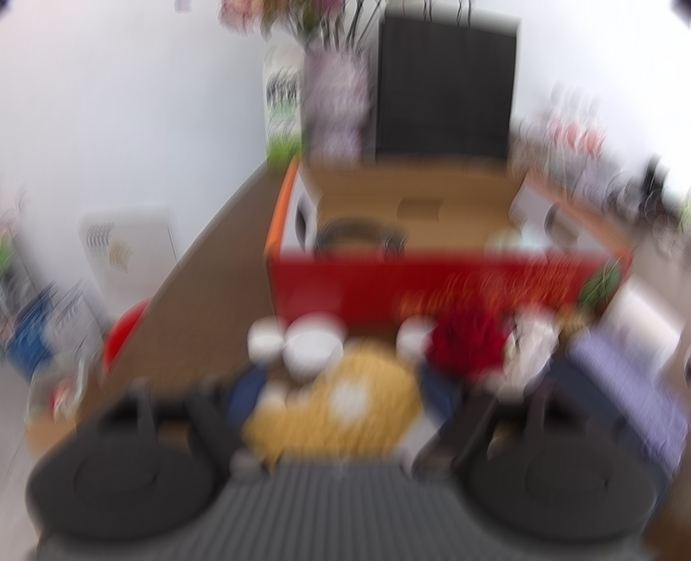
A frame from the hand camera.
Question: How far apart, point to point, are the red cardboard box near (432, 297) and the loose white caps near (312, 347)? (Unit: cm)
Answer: 9.0 cm

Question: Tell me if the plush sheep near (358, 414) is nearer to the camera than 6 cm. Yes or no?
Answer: no

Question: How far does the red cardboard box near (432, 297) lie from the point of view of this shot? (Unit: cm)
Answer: 22.3 cm

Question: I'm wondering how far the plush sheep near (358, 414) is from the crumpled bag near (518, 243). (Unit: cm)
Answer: 22.2 cm

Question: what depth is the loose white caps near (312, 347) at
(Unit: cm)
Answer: 21.3 cm

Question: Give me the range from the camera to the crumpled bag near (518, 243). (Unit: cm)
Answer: 25.5 cm

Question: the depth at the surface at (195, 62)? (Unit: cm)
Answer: 55.6 cm

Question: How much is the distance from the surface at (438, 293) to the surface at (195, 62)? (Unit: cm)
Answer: 74.8 cm

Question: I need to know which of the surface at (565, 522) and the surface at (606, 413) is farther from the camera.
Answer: the surface at (606, 413)

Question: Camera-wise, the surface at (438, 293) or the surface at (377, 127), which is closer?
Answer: the surface at (438, 293)

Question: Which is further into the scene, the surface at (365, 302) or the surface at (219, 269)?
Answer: the surface at (219, 269)

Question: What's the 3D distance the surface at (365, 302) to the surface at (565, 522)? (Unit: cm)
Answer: 19.3 cm

